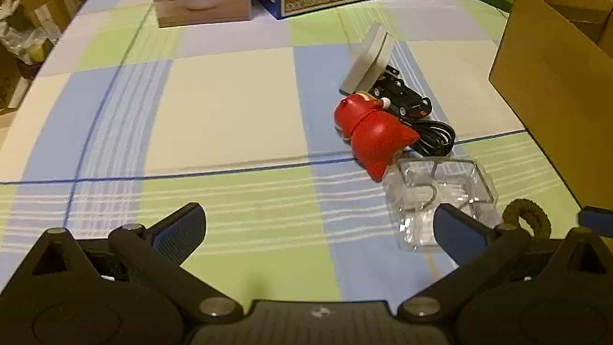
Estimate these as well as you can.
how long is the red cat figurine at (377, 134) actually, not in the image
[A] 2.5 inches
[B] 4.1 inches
A
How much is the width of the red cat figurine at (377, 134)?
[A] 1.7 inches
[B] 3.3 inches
A
